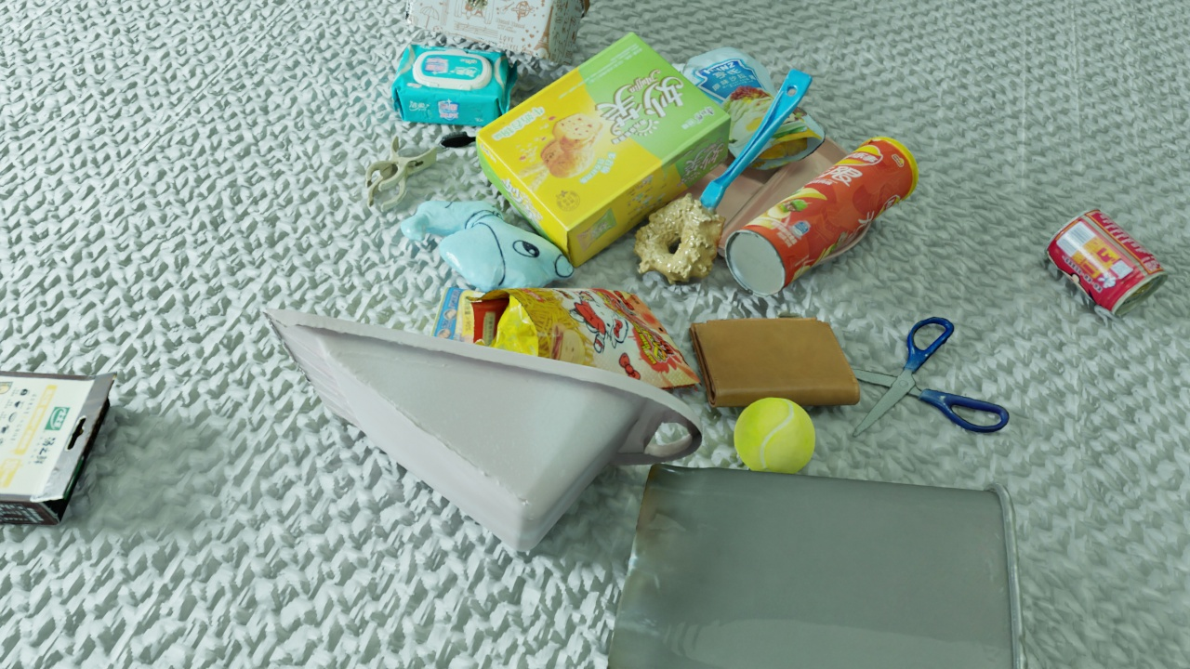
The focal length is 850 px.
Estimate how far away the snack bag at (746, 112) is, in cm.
94.7
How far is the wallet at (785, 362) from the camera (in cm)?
76.3
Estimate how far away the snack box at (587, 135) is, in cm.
86.0
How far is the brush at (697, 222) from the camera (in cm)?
82.9
